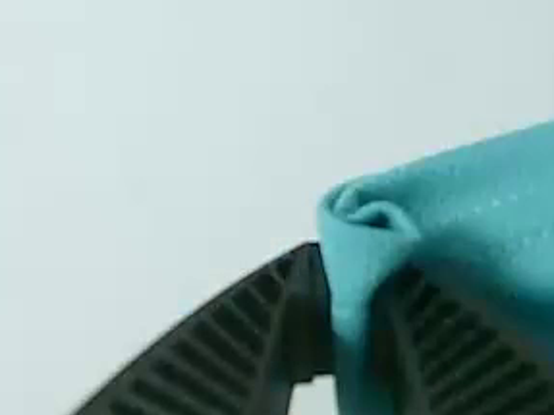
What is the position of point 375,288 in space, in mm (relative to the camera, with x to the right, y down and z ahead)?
(14, 11, 126)

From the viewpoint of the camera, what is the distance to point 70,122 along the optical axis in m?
0.307

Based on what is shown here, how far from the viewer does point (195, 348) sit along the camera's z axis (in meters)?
0.110

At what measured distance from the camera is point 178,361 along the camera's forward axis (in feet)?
0.351

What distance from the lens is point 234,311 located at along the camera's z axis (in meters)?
0.117

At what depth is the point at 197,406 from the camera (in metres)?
0.100

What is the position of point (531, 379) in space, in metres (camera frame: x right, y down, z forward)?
(0.029, 0.019, 0.099)

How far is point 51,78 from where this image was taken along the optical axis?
11.74 inches

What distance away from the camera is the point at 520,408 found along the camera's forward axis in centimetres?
9.6

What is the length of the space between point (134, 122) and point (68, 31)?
3.6 centimetres

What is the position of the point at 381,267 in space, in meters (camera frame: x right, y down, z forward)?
(0.015, 0.009, 0.127)

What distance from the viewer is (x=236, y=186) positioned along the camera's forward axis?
30.4 cm

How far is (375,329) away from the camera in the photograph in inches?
4.93
